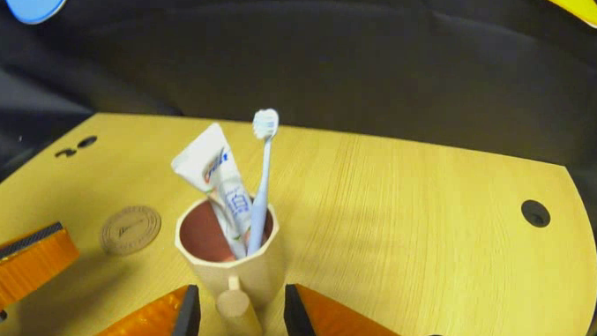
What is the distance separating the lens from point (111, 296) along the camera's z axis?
0.726ft

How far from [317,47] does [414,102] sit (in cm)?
15.2

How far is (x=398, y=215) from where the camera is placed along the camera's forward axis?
302mm

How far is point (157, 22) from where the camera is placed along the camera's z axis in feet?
1.08

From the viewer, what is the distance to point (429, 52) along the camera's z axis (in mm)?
289

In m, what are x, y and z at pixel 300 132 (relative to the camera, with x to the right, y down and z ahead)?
(0.004, -0.064, 0.456)

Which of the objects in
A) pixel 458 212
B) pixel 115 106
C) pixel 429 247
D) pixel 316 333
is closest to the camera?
pixel 316 333

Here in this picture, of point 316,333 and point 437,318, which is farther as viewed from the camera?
point 437,318

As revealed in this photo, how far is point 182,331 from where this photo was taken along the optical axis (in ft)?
0.29

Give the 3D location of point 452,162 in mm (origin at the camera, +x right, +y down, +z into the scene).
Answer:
(227, -7, 369)

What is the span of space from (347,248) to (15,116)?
96.7 centimetres

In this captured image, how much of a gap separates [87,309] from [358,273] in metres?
0.28

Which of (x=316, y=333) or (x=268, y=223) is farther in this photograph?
(x=268, y=223)

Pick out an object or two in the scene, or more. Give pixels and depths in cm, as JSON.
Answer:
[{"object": "worktop", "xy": [429, 235], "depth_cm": 27.4}]

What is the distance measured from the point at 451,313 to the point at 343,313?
16.5cm

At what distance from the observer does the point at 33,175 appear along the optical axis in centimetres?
42.0

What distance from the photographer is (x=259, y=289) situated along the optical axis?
194 millimetres

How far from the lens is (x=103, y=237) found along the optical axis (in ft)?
0.96
